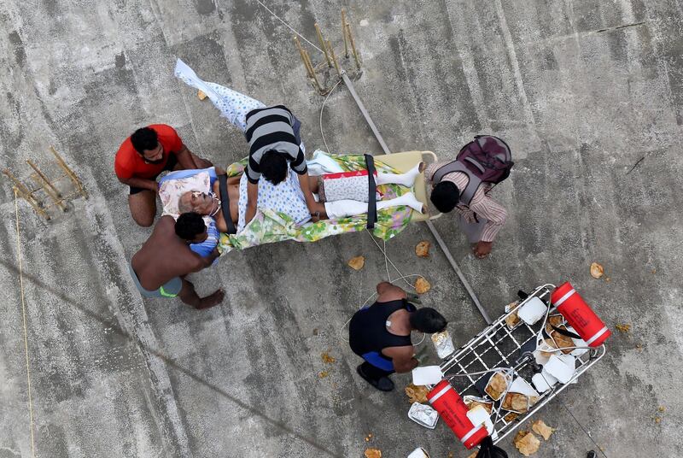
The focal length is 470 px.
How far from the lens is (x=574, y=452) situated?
14.2ft

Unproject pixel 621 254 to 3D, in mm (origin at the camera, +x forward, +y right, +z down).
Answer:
(4535, 2702, 243)

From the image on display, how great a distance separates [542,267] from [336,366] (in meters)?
2.21

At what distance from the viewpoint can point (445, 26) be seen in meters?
4.81

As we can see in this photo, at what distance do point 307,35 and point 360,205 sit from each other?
2.08 m

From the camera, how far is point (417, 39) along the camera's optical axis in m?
4.81

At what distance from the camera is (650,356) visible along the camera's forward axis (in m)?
4.40

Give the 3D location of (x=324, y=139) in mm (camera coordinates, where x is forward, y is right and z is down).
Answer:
(4797, -170, -912)

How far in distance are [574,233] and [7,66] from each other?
6002 millimetres

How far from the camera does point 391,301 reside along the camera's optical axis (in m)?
3.61

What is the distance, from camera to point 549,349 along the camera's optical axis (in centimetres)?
394

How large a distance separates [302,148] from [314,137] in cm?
90

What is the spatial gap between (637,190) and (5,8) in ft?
21.9

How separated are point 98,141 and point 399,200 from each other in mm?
3164

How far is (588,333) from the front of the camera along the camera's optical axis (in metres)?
3.74

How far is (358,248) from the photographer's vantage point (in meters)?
4.64

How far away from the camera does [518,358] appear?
4156 millimetres

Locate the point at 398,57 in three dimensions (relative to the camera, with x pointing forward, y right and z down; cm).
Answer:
(481, 58, -175)
